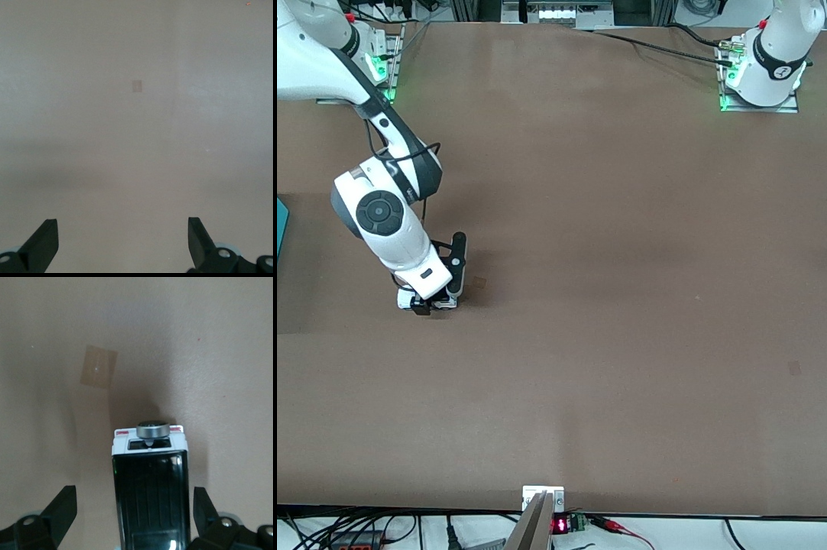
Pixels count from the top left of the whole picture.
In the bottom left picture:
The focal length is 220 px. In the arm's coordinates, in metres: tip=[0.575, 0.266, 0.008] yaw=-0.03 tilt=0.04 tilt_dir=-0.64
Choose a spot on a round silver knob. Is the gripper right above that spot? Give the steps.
Round silver knob: pixel (152, 430)
Spot straight below the gripper: (137, 494)
Offset right in the image ≈ 0.011 m
Offset up in the image ≈ 0.053 m
Image right, in the arm's axes = (cos(yaw), sin(yaw)) = (cos(-0.03), sin(-0.03)) = (1.000, -0.030)
Image up, in the arm's axes = (-sin(yaw), cos(yaw)) = (0.030, 1.000)
Move = offset right * image right + offset up * image up = 0.011 * (1.000, -0.030) + 0.053 * (0.030, 1.000) = (0.013, 0.053) m
Target = tip + move = (0.575, 0.266) + (0.013, 0.053) = (0.588, 0.319) m
Length of the move = sqrt(0.013^2 + 0.053^2) = 0.055 m
Lined up (within 0.02 m)? 0.055 >= 0.02, so no
